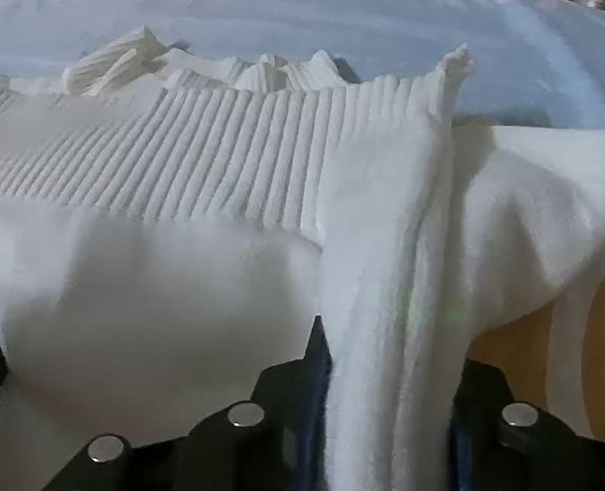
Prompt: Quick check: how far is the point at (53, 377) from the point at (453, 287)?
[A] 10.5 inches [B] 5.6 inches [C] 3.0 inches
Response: [B] 5.6 inches

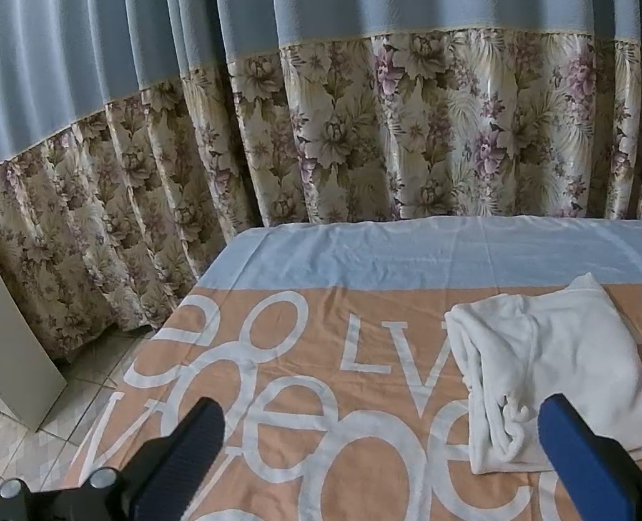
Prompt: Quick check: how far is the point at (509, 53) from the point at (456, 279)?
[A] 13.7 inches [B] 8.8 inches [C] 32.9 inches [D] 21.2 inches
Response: [D] 21.2 inches

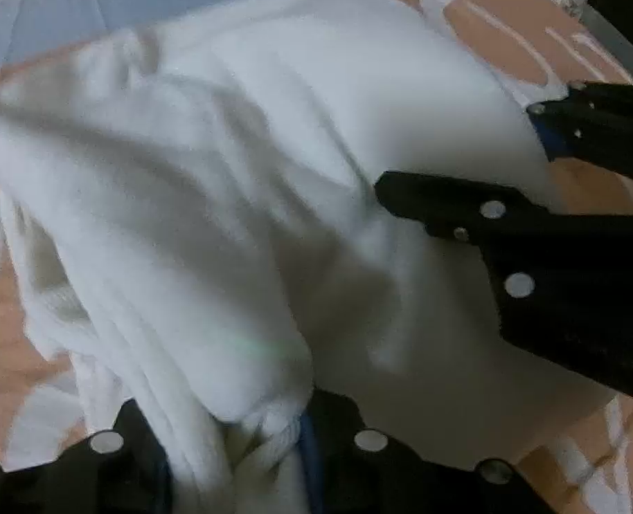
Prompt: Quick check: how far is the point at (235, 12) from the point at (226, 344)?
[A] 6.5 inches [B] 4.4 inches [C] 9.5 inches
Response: [A] 6.5 inches

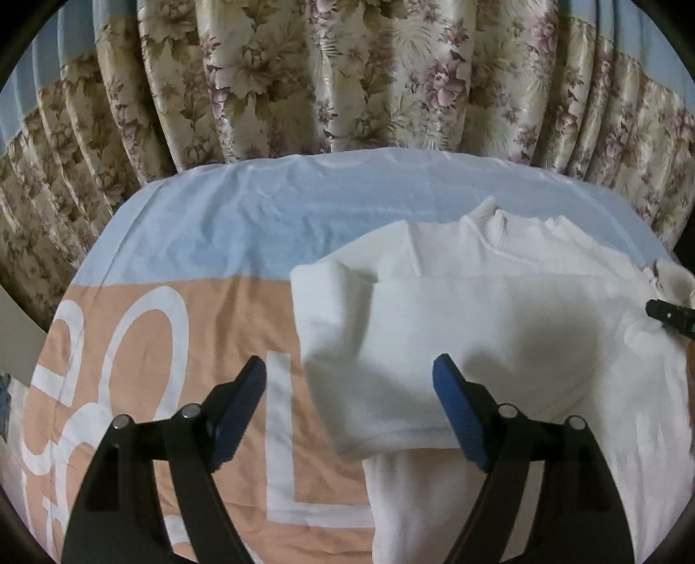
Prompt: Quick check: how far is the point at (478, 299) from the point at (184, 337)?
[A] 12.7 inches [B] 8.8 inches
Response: [B] 8.8 inches

